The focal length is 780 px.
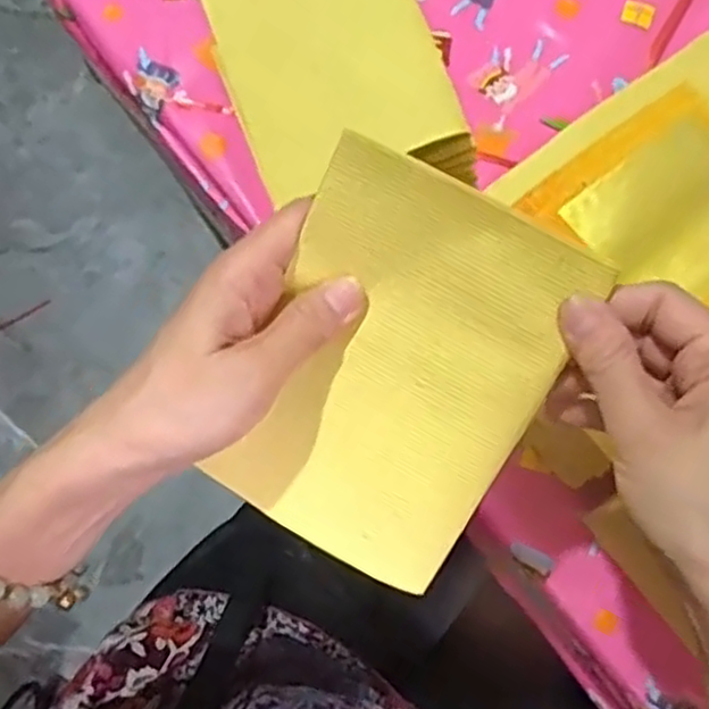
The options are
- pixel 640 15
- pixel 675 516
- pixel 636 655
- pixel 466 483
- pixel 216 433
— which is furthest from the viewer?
pixel 640 15

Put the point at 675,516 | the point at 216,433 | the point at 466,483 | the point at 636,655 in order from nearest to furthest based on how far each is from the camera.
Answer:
the point at 675,516 → the point at 216,433 → the point at 466,483 → the point at 636,655

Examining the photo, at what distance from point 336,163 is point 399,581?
17.6 cm

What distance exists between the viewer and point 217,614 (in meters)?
0.59

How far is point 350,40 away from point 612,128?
0.16 metres

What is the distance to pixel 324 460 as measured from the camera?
33.4cm

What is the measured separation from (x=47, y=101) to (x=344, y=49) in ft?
3.50

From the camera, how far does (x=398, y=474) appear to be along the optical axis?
13.01 inches

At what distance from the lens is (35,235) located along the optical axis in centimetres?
131.6

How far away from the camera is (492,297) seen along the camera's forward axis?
0.31 m

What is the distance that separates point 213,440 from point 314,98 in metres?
0.26

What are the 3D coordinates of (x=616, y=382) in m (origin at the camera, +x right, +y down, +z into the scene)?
(0.095, 0.010, 0.279)

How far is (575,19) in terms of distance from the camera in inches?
20.96

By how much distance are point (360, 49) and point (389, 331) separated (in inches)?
8.86

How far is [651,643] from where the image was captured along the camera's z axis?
1.410 feet

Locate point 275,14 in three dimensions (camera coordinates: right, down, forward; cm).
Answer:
(-4.6, -20.0, 46.6)

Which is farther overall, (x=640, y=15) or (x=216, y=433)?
(x=640, y=15)

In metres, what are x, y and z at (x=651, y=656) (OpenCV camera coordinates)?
(0.166, 0.169, 0.429)

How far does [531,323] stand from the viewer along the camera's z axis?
30.4cm

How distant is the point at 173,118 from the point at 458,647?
1.828 feet

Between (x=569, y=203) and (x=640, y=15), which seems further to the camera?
(x=640, y=15)

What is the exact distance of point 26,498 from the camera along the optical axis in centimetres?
30.0

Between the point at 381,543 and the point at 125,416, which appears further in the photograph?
the point at 381,543
